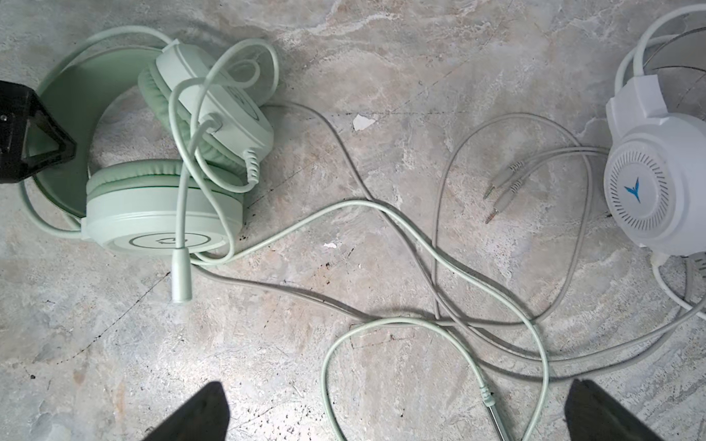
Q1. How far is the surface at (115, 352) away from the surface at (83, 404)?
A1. 4.5 centimeters

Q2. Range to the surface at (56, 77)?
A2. 33.7 centimeters

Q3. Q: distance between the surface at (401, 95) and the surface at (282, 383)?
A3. 26.5 centimeters

